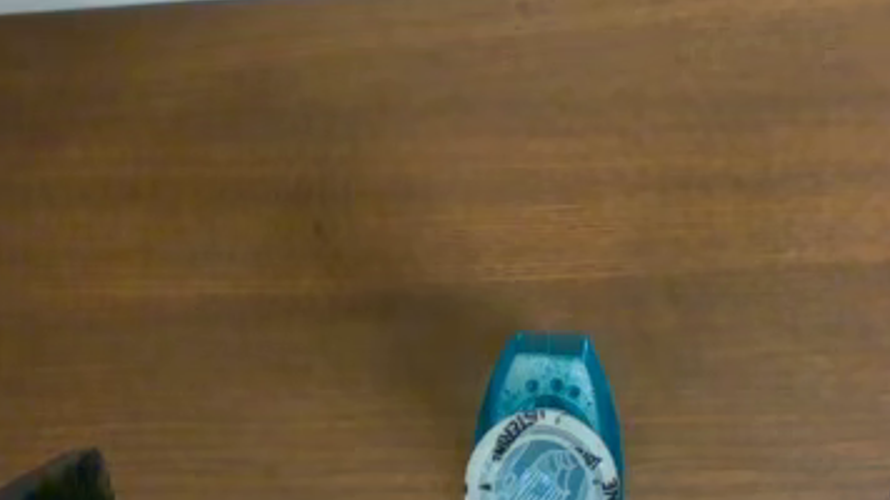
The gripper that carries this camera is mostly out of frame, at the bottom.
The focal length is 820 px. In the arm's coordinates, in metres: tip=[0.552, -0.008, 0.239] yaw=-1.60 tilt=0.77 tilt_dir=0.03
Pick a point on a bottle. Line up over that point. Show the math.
Bottle: pixel (546, 473)
Going straight down, the gripper lands at: (535, 480)
Offset right in the picture ~ 0.002 m
Offset up in the picture ~ 0.001 m
Picture right, in the arm's axes = (cos(yaw), sin(yaw)) = (cos(-1.60), sin(-1.60)) = (-0.029, -1.000)
Picture up, in the arm's axes = (-sin(yaw), cos(yaw)) = (1.000, -0.029)
Move = offset right * picture right + offset up * picture up = 0.002 * (-0.029, -1.000) + 0.001 * (1.000, -0.029) = (0.001, -0.002) m
Target = tip + move = (0.552, -0.008) + (0.001, -0.002) = (0.553, -0.010) m
Length of the move = sqrt(0.001**2 + (-0.002)**2) = 0.002 m
Already lined up (within 0.02 m)? 0.002 < 0.02, so yes
